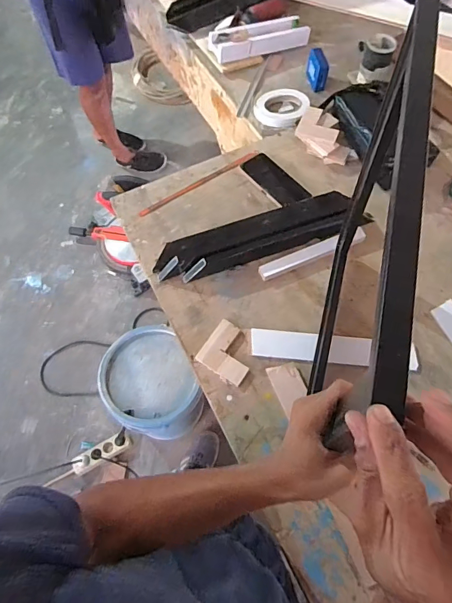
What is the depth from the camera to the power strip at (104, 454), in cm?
142.5
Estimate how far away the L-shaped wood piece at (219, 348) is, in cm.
73.7
